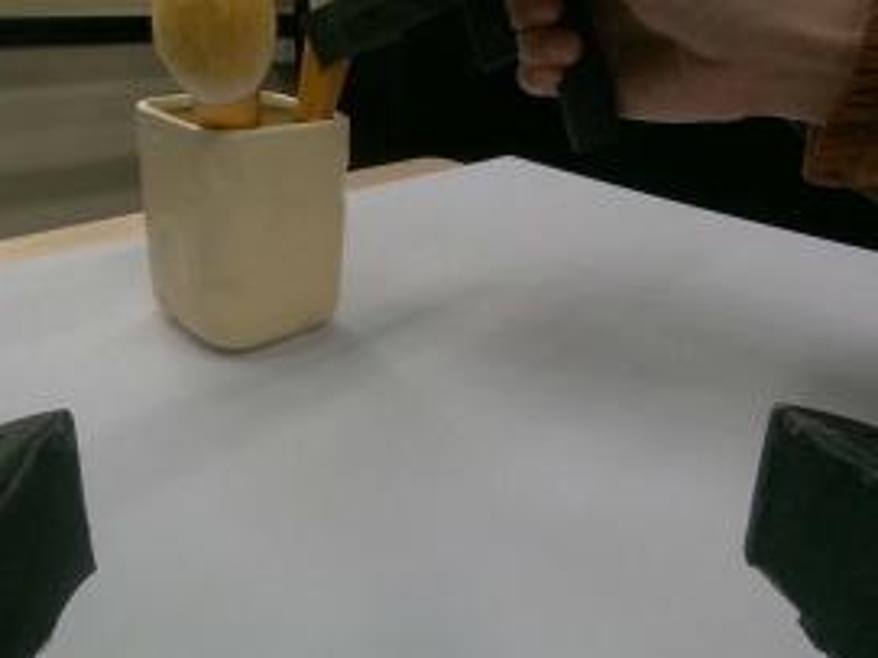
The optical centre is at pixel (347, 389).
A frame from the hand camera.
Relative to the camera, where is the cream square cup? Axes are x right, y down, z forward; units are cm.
(-4.5, -8.2, 30.7)
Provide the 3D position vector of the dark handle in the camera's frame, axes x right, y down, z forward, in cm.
(11.3, -14.1, 32.9)
